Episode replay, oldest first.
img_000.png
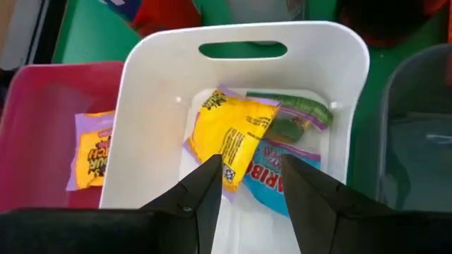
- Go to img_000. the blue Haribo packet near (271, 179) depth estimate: 16.1cm
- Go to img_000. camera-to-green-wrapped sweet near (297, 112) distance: 15.5cm
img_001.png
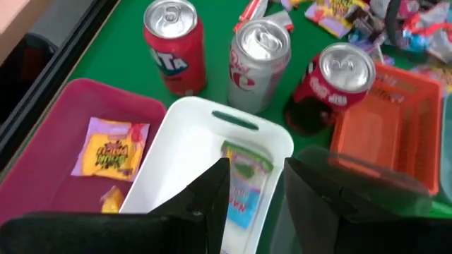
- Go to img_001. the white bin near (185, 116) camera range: 26.5cm
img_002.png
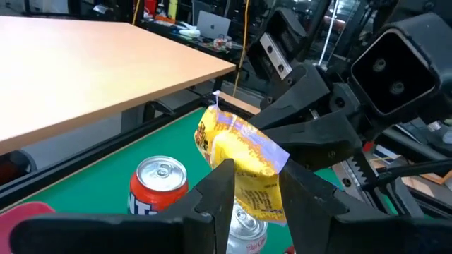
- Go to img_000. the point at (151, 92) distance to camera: 15.7cm
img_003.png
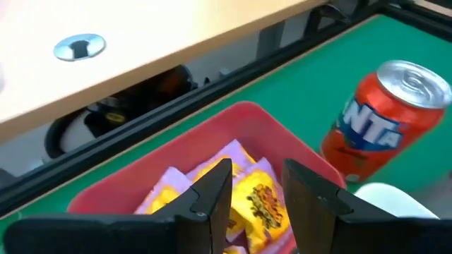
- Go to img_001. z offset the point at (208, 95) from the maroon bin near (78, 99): 6.2cm
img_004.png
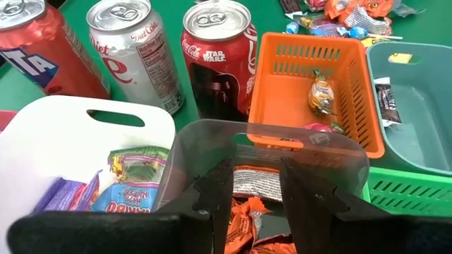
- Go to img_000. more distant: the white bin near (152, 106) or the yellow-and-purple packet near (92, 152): The yellow-and-purple packet
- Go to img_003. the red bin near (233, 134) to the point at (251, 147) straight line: 2.6cm
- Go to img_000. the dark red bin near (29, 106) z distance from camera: 20.2cm
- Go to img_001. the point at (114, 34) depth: 37.3cm
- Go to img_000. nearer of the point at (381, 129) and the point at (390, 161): The point at (381, 129)
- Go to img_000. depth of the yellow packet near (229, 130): 15.4cm
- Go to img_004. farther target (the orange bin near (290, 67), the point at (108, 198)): The orange bin near (290, 67)
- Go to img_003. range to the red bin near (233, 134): 25.6cm
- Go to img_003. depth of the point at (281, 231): 19.2cm
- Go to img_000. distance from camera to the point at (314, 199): 7.5cm
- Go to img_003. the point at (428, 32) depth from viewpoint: 47.9cm
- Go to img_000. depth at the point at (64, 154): 23.1cm
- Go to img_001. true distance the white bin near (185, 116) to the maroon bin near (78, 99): 13.7cm
